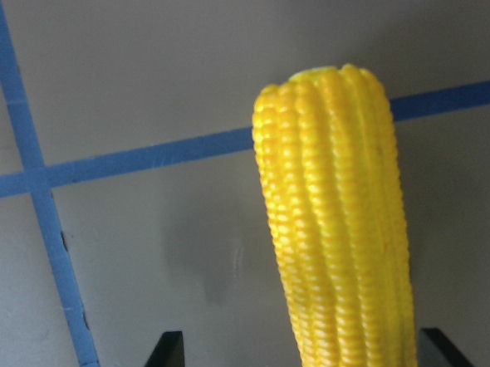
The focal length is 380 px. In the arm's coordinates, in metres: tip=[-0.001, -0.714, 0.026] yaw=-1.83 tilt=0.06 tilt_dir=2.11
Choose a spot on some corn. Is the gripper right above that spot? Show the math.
Corn: pixel (324, 134)
Where the gripper would land: (297, 338)
Error right in the image: about 0.008 m
Error up in the image: about 0.084 m
Image right, in the arm's axes = (cos(yaw), sin(yaw)) = (cos(-1.83), sin(-1.83)) = (-0.256, -0.967)
Image up, in the arm's axes = (-sin(yaw), cos(yaw)) = (0.967, -0.256)
Move = error right * image right + error up * image up = 0.008 * (-0.256, -0.967) + 0.084 * (0.967, -0.256) = (0.079, -0.029) m
Target = tip + move = (-0.001, -0.714) + (0.079, -0.029) = (0.078, -0.743) m
Distance to move = sqrt(0.079^2 + (-0.029)^2) = 0.084 m
Lined up (within 0.02 m)? 0.084 >= 0.02, so no
